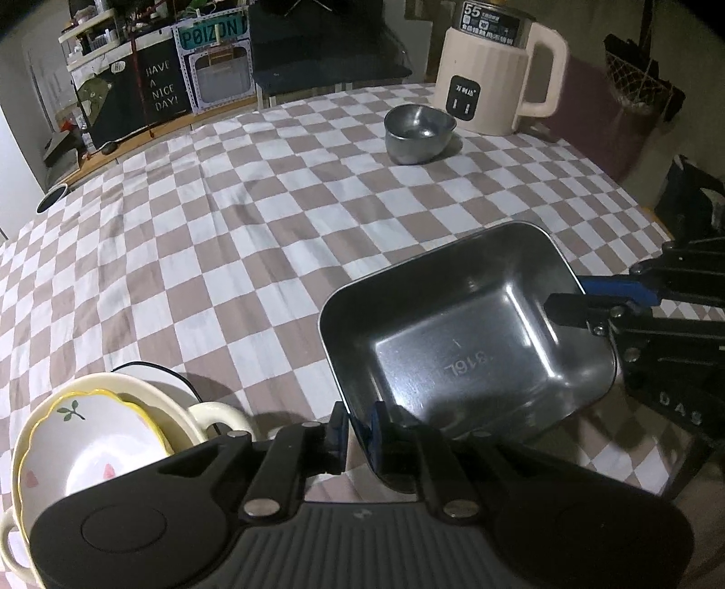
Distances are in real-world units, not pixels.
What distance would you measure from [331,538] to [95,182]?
58.0 centimetres

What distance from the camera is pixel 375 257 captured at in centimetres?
29.7

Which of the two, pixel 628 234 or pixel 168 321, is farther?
pixel 628 234

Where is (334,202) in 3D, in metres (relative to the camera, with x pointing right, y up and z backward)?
(-0.029, 0.133, -0.333)

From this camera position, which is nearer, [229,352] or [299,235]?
[229,352]

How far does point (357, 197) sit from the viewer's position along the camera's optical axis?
33.8 centimetres

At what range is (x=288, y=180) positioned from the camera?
1.150ft

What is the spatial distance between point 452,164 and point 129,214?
410 mm

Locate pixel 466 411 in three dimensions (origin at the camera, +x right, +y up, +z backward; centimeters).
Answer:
(5.8, -4.5, -17.8)

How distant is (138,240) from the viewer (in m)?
0.305

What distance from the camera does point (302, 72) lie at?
139.8 centimetres

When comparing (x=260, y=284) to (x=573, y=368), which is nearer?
(x=573, y=368)

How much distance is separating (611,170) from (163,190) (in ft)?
7.586

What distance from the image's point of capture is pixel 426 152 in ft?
1.160

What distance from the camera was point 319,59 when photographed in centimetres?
147.8

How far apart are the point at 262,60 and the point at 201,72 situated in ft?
1.123

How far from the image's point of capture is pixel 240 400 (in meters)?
0.227

